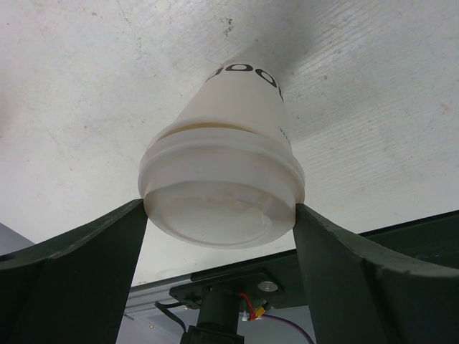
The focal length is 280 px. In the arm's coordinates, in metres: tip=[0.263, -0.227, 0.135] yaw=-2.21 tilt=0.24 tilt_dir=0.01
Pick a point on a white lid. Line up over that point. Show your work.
White lid: pixel (222, 188)
Spot straight below the gripper: (218, 207)
Gap right in the picture ≈ 0.006 m
Gap up in the picture ≈ 0.031 m
Picture right, in the arm's axes = (cos(yaw), sin(yaw)) = (cos(-2.21), sin(-2.21)) = (-0.597, -0.803)
Picture up, in the arm's axes = (-sin(yaw), cos(yaw)) = (0.803, -0.597)
Move = gap right × picture right + gap up × picture up = 0.006 × (-0.597, -0.803) + 0.031 × (0.803, -0.597) = (0.021, -0.023) m
Goal = tip + move = (0.263, -0.227) + (0.021, -0.023) = (0.284, -0.250) m
Distance to move = √(0.021² + (-0.023)²) = 0.031 m
Lined up before the move (within 0.02 m)? 0.031 ≥ 0.02, so no
